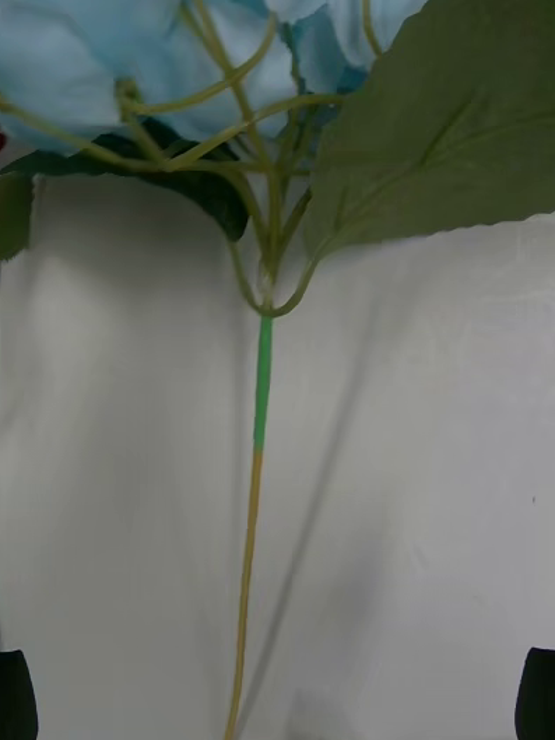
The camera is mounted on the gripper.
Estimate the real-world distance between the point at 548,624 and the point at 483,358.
Around 3.5 in.
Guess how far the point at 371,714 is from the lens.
7.3 in or so.
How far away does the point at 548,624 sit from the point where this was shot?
That's 6.8 in.
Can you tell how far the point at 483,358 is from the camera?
Its depth is about 6.8 in.
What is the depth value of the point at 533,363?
Maybe 6.7 in.
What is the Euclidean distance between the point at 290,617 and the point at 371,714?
~1.7 in
